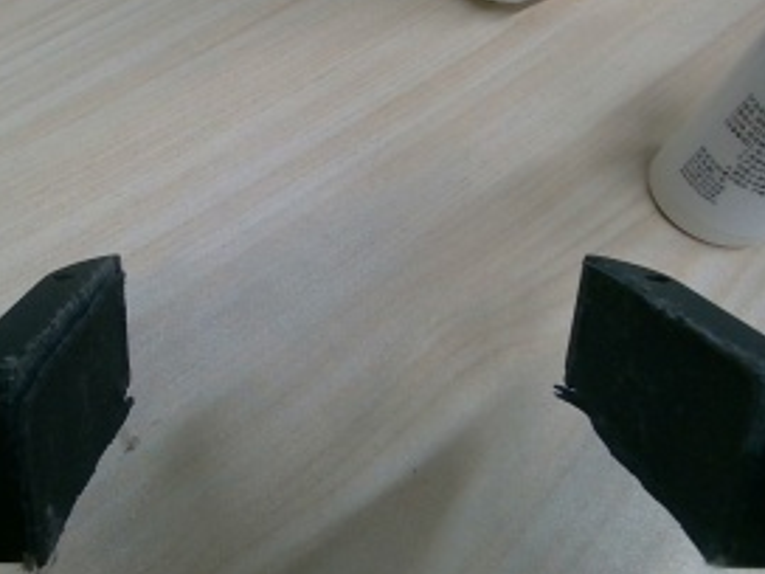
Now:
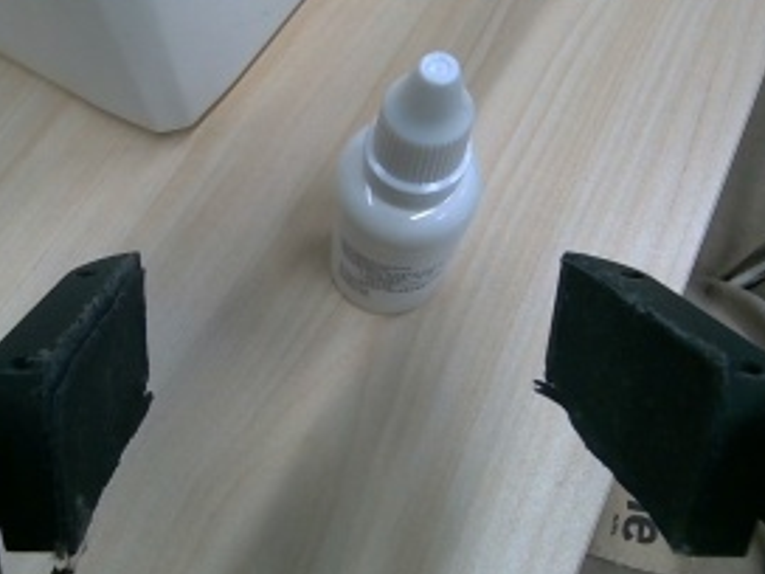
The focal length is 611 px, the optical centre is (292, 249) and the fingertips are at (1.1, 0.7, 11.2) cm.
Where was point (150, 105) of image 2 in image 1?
out of view
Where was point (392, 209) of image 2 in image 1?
out of view
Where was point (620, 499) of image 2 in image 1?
out of view
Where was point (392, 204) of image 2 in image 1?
out of view
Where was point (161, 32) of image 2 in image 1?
out of view
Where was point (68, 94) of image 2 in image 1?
out of view
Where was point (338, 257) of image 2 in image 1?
[692, 146]
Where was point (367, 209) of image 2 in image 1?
out of view
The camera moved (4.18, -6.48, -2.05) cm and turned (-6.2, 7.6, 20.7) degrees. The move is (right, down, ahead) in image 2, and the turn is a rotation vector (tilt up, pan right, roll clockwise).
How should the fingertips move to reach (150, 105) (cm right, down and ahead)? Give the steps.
In image 1: out of view, so can't triangulate
Depth ≈ 17.1 cm
Right of the camera = (x - centre x) * depth / focal length = (150 - 292) * 17.1 / 611 = -4.0 cm
Down from the camera = (y - centre y) * depth / focal length = (105 - 249) * 17.1 / 611 = -4.0 cm
From the fingertips = (right, down, depth) - fingertips = (-4.0, -4.0, 17.1) - (1.1, 0.7, 11.2) = (-5.1, -4.7, 5.9) cm
Is that point where the fingertips would close? no
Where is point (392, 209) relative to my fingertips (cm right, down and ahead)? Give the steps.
In image 1: out of view, so can't triangulate
Depth ≈ 12.2 cm
Right of the camera = (x - centre x) * depth / focal length = (392 - 292) * 12.2 / 611 = 2.0 cm
Down from the camera = (y - centre y) * depth / focal length = (209 - 249) * 12.2 / 611 = -0.8 cm
From the fingertips = (right, down, depth) - fingertips = (2.0, -0.8, 12.2) - (1.1, 0.7, 11.2) = (0.9, -1.5, 1.0) cm
Is that point where the fingertips would close? maybe
